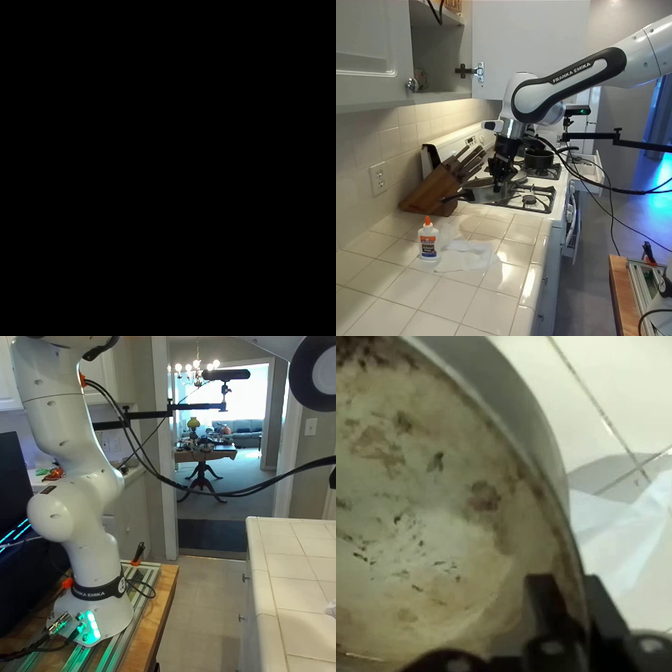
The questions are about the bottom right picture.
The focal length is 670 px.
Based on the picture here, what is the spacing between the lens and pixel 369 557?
0.213 metres

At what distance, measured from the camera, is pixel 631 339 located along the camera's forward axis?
335mm

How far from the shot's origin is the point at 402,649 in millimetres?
222

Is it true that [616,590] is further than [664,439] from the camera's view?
Yes

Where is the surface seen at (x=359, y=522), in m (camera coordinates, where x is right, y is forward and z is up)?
(-0.046, 0.208, -0.006)

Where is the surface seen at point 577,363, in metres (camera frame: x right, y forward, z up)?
(0.036, 0.340, 0.069)

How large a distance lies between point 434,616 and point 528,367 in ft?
0.543

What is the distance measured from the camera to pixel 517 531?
0.192 metres

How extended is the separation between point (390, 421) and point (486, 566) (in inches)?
2.07

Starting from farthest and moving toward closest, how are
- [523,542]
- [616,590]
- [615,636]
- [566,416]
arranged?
[616,590] → [566,416] → [523,542] → [615,636]

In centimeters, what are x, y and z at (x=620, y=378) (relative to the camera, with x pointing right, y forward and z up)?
(5.8, 34.5, 6.3)

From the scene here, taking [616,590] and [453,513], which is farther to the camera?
[616,590]

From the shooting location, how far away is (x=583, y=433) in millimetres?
358

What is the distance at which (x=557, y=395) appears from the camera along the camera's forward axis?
1.139 feet

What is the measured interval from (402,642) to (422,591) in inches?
0.84

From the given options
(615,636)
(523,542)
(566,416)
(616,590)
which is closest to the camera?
(615,636)

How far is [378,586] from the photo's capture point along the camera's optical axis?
0.216 m

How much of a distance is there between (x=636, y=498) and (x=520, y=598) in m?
0.196

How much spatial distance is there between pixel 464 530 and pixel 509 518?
0.056 feet

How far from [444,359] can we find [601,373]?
0.755 ft

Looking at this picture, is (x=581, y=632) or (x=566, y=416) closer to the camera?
(x=581, y=632)

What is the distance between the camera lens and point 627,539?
38.3cm

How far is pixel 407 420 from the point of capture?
18.9cm
